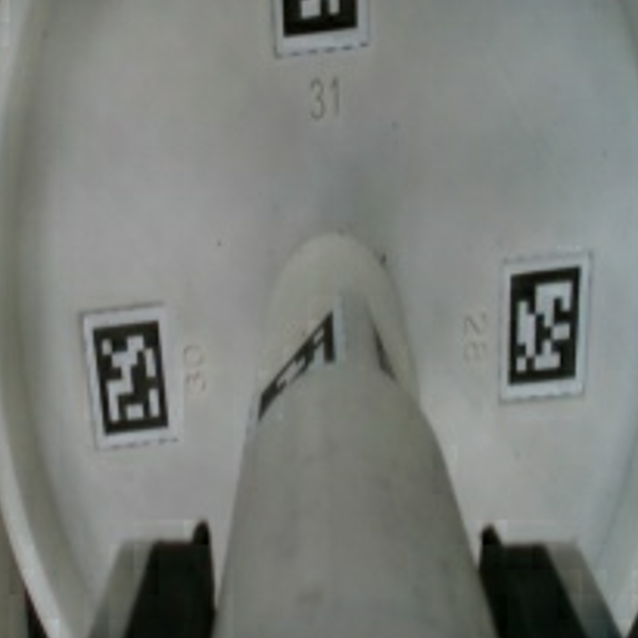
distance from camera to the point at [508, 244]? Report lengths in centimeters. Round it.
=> about 14 centimeters
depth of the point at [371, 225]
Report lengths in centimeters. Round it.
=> about 14 centimeters
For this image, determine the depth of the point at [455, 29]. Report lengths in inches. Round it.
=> about 5 inches
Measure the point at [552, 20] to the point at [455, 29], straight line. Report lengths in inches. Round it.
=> about 1 inch
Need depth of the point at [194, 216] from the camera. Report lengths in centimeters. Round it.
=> about 14 centimeters
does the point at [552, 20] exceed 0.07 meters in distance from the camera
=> yes
